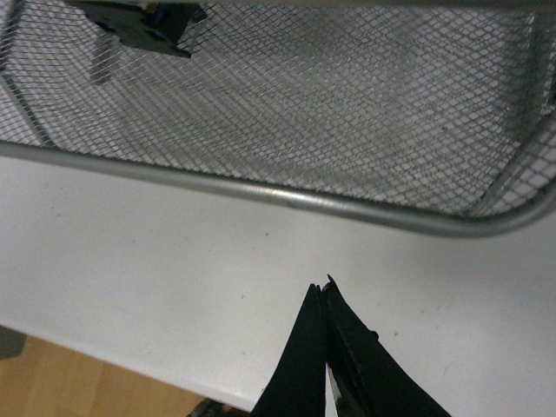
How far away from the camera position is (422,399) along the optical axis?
0.199 ft

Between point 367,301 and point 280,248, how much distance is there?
0.057 metres

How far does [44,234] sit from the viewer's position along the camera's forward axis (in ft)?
0.798

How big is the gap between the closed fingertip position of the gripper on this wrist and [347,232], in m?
0.098

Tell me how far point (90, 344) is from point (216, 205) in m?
0.124

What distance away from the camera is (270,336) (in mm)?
197

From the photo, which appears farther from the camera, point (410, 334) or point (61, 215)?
point (61, 215)

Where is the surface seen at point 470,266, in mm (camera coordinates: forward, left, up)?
(175, -98, -27)

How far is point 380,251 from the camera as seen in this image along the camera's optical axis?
18.7 cm

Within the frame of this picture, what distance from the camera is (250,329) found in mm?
201

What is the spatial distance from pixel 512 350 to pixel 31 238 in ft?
1.001

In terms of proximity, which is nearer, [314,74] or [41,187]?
[314,74]

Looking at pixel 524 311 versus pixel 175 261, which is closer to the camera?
pixel 524 311

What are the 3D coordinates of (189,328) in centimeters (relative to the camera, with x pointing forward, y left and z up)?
(21.0, 5.4, -7.1)

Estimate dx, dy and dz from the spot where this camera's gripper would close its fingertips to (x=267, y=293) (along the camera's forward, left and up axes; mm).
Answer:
(101, 14, -24)

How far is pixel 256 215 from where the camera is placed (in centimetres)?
20.8

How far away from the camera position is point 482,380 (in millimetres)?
167

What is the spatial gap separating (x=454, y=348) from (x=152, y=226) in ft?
0.617

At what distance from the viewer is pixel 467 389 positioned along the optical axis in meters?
0.168

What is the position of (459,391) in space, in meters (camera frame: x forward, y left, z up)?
(0.169, -0.089, -0.088)

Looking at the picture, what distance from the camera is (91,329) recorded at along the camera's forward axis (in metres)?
0.225

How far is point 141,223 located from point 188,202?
0.118ft

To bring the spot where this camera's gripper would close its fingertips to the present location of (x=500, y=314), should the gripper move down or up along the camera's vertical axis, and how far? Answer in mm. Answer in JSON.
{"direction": "down", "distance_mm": 27}

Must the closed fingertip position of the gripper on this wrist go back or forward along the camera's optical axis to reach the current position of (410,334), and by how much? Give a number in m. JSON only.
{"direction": "forward", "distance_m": 0.078}

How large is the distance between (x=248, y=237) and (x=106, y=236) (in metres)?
0.100
